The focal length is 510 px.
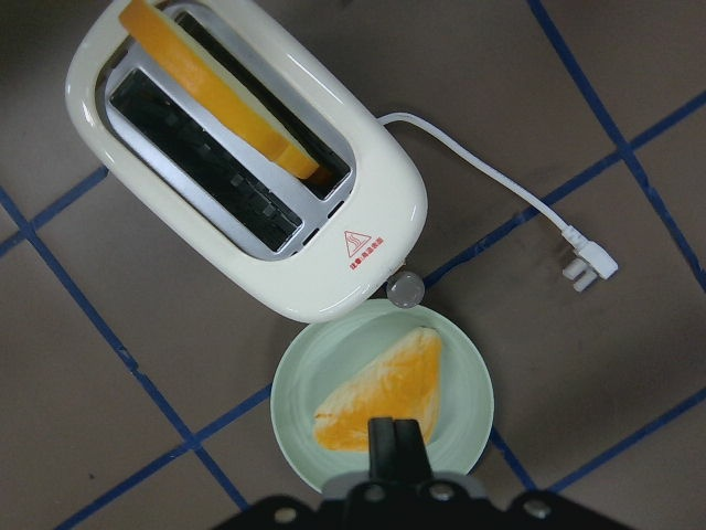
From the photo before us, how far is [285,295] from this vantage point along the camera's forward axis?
307mm

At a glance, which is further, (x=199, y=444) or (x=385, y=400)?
(x=199, y=444)

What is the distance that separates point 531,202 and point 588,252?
64 mm

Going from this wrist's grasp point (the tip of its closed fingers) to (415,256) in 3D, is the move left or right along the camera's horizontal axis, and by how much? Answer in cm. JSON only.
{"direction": "right", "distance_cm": 4.2}

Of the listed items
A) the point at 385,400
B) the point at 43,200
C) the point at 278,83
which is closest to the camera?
the point at 278,83

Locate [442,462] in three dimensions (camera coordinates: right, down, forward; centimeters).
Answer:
(8.2, 18.3, 47.8)

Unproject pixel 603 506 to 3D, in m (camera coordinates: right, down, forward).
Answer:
(0.241, 0.233, 0.495)

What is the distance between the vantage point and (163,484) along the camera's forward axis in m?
0.496

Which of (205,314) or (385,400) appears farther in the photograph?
(205,314)

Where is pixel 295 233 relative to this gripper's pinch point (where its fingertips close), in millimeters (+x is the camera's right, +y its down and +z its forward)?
(-48, -77, 147)

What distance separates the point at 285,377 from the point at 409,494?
35.7 centimetres

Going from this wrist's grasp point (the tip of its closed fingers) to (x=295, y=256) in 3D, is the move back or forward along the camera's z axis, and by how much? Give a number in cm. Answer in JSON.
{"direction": "forward", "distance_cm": 14.4}

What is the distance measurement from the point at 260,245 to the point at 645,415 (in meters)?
0.404

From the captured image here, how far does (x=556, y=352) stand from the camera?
474 millimetres

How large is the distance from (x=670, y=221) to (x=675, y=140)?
0.070m

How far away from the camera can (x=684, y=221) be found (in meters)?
0.456

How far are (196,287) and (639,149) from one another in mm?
412

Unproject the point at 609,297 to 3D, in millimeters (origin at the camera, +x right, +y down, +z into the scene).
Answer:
(231, 30, 466)

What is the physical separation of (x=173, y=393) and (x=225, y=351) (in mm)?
65

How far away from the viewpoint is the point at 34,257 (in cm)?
46.7

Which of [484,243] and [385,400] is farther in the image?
[484,243]

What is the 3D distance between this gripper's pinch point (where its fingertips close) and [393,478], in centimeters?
3.9

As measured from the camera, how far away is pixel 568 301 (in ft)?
1.534

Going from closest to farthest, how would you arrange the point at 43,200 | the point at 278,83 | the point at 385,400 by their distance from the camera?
the point at 278,83 < the point at 385,400 < the point at 43,200

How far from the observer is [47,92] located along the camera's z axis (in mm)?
447

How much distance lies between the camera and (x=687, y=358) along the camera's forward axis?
1.553ft

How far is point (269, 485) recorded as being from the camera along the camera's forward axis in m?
0.495
